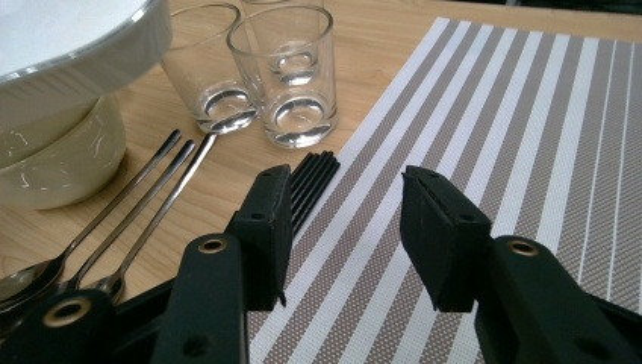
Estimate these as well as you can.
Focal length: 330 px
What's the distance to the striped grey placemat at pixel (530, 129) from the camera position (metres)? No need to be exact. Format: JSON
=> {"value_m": 0.24}
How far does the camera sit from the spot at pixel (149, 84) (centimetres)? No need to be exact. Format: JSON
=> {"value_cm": 37}
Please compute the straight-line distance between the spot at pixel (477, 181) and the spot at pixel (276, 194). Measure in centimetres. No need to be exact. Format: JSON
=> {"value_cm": 18}
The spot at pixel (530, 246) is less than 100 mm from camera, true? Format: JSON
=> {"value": true}
